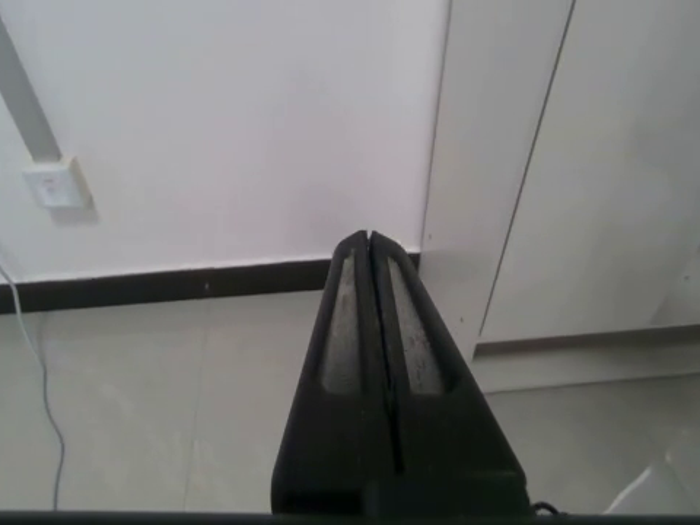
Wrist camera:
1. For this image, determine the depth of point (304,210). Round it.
About 67 cm.
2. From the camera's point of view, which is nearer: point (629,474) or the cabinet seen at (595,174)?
Pretty sure it's the cabinet seen at (595,174).
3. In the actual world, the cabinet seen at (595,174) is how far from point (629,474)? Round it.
They're about 39 cm apart.
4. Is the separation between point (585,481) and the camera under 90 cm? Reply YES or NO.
YES
